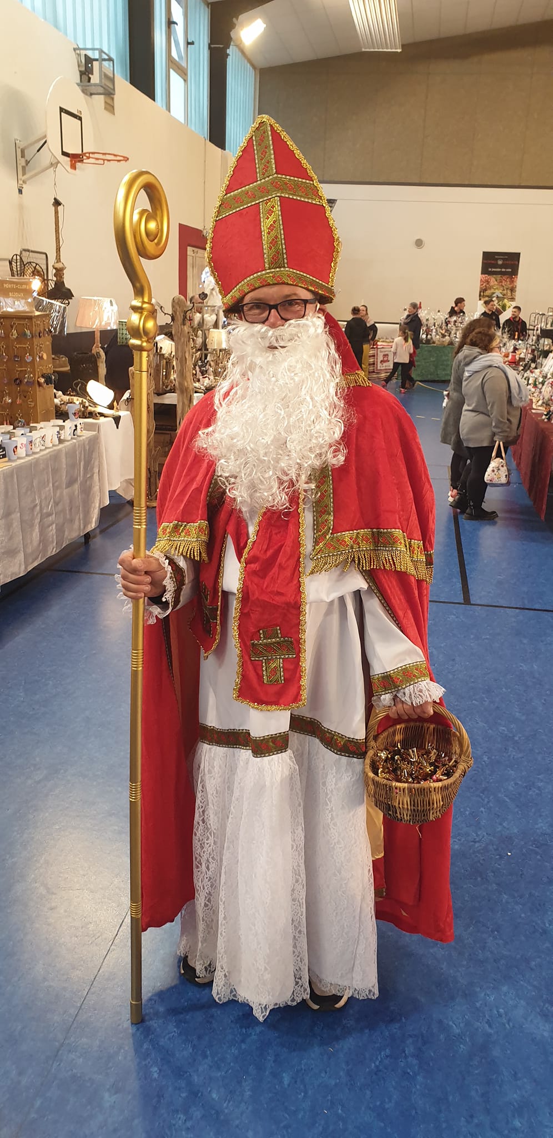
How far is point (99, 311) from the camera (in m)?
6.996
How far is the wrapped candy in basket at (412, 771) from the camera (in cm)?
169.9
